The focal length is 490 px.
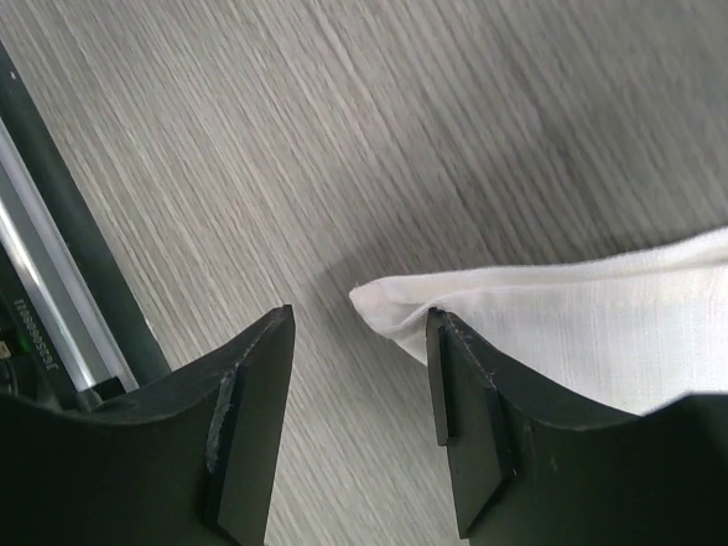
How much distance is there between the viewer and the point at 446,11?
0.450ft

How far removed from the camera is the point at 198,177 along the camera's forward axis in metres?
0.173

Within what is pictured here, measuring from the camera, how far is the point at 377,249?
15.6cm

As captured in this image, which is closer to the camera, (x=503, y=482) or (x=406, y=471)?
(x=503, y=482)

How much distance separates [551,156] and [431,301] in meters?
0.054

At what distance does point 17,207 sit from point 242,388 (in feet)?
0.580

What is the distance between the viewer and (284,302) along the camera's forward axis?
0.170 meters

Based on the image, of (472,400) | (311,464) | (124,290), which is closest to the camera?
(472,400)

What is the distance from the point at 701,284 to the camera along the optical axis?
12.7 centimetres

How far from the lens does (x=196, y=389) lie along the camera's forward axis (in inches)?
3.29

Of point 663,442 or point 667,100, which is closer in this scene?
point 663,442

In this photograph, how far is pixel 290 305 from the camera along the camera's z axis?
0.517 feet

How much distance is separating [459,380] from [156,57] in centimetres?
15.1

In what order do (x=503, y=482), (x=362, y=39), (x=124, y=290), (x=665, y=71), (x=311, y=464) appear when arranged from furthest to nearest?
(x=124, y=290) → (x=311, y=464) → (x=362, y=39) → (x=665, y=71) → (x=503, y=482)

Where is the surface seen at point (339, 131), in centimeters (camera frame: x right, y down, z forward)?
(-0.8, -4.5, 15.3)

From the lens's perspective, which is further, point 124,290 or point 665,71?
point 124,290

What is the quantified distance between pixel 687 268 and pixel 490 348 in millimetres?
64

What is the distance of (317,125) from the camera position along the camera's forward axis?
0.510 feet

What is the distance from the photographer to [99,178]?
18.7cm

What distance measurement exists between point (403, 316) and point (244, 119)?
3.34 inches

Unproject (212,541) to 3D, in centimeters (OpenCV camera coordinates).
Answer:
(-2.6, 4.6, 8.3)

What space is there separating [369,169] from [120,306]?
0.126 meters

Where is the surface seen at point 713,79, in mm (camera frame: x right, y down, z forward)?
(89, -49, 119)
